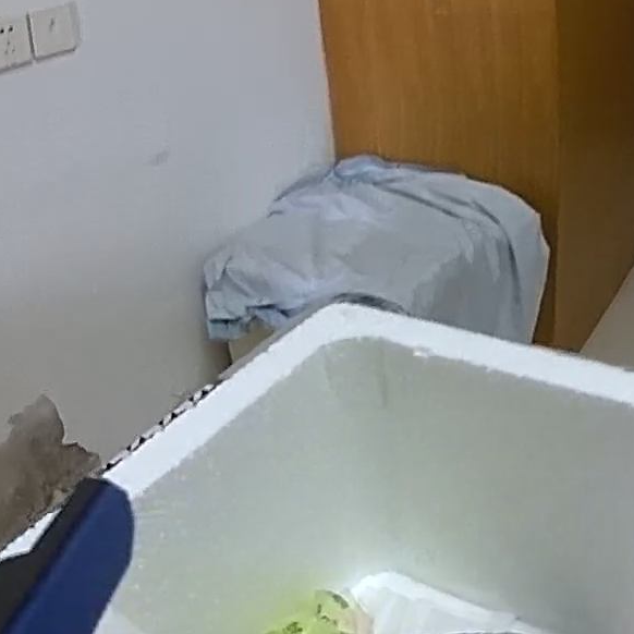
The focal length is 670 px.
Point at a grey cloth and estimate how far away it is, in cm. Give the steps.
Location: (410, 240)
Opposite edges: (223, 247), (547, 249)
Size in the image = √((547 − 223)² + (249 − 247)²) = 324 px
Physical size ≈ 68.9 cm
Depth = focal length × physical size ÷ size in the image = 670 × 68.9 ÷ 324 = 142.5 cm
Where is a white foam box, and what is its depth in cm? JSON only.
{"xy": [507, 476], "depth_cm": 25.0}
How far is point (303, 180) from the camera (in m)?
1.60
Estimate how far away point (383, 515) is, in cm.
29.9
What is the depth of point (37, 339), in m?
1.07
